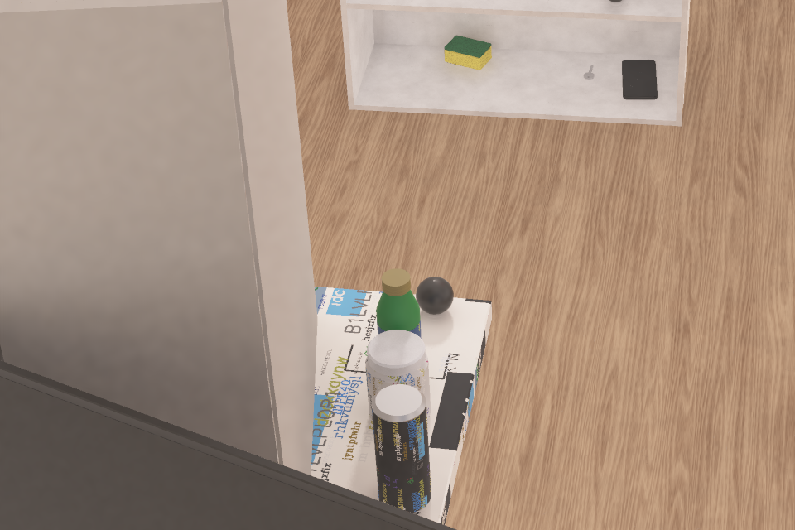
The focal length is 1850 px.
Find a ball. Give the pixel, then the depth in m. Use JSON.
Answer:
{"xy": [435, 295], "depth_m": 2.063}

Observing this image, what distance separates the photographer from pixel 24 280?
1.46 m

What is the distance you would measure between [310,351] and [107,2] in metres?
0.71

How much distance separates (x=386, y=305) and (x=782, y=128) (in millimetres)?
2059

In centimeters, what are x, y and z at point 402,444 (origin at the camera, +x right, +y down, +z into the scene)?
(0.4, 17.3, 178.4)

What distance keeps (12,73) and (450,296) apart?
824mm

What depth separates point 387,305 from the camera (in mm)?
1928

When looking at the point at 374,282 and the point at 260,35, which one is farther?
the point at 374,282

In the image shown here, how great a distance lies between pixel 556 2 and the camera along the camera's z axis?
3.74 metres

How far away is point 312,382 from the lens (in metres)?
1.98

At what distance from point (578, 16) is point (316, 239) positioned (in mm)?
695

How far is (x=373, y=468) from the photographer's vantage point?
190.3 centimetres

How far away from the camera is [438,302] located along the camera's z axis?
81.31 inches

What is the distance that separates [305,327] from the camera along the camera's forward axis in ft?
6.25

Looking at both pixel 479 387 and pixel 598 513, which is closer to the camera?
pixel 598 513

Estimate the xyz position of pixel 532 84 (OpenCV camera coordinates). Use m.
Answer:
(0.287, -0.384, 3.952)

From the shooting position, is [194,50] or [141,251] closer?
[194,50]

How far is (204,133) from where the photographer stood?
1376mm
